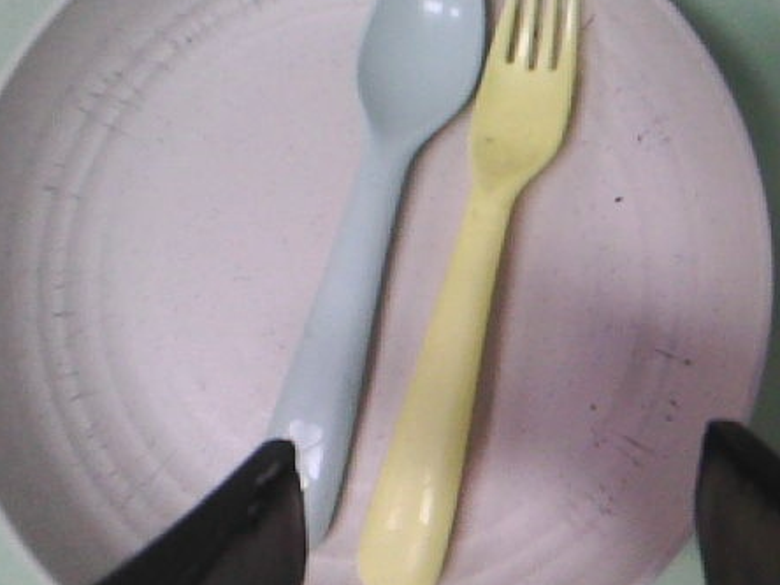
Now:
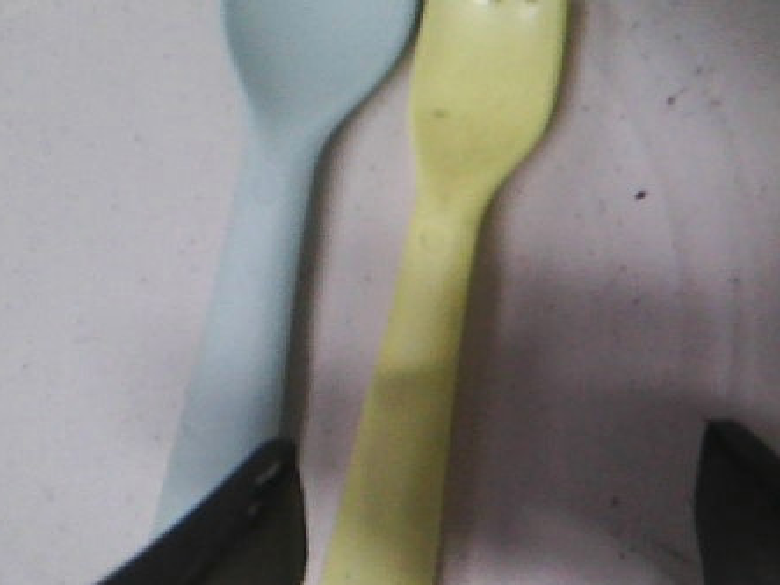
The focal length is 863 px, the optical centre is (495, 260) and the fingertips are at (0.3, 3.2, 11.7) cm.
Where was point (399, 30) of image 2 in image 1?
[467, 86]
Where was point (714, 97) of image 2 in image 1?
[666, 136]
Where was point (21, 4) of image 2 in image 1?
[223, 61]
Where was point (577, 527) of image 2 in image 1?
[565, 424]
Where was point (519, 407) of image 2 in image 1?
[530, 338]
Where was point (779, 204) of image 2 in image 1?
[706, 206]
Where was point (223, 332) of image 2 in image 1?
[335, 278]
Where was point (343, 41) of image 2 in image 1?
[431, 90]
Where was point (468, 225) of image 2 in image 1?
[502, 211]
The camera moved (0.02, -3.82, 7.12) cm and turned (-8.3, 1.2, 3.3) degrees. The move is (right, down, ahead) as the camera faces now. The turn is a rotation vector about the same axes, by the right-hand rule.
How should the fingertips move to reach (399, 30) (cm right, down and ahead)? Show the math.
In image 1: (467, 86)
Lens distortion: small
Without the rotation = (467, 86) rotated by (8.3, -1.2, -3.3) degrees = (433, -47)
Parallax in y = -47 − 30 = -77 px
Pixels from centre = -47 − 260 = -307 px
Depth = (focal length × move down − pixels from centre × move ahead) ÷ parallax = (863 × (-3.82) − (-307) × 7.12) ÷ (-77) = (-3296.66 − (-2185.84)) ÷ (-77) = -1110.82 ÷ (-77) = 14.4 cm
Right of the camera = (x − centre x) × depth ÷ focal length = (399 − 495) × 14.4 ÷ 863 = -1.6 cm
Down from the camera = (y − centre y) × depth ÷ focal length = (30 − 260) × 14.4 ÷ 863 = -3.8 cm
Offset = (right, down, depth) − fingertips = (-1.6, -3.8, 14.4) − (0.3, 3.2, 11.7) = (-1.9, -7.0, 2.7) cm
Between the fingers? no
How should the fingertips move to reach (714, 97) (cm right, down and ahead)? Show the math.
In image 1: (666, 136)
Lens distortion: small
Without the rotation = (666, 136) rotated by (8.3, -1.2, -3.3) degrees = (641, -4)
Parallax in y = -4 − 97 = -101 px
Pixels from centre = -4 − 260 = -264 px
Depth = (focal length × move down − pixels from centre × move ahead) ÷ parallax = (863 × (-3.82) − (-264) × 7.12) ÷ (-101) = (-3296.66 − (-1879.68)) ÷ (-101) = -1416.98 ÷ (-101) = 14.0 cm
Right of the camera = (x − centre x) × depth ÷ focal length = (714 − 495) × 14.0 ÷ 863 = 3.6 cm
Down from the camera = (y − centre y) × depth ÷ focal length = (97 − 260) × 14.0 ÷ 863 = -2.6 cm
Offset = (right, down, depth) − fingertips = (3.6, -2.6, 14.0) − (0.3, 3.2, 11.7) = (3.3, -5.8, 2.3) cm
Between the fingers? no
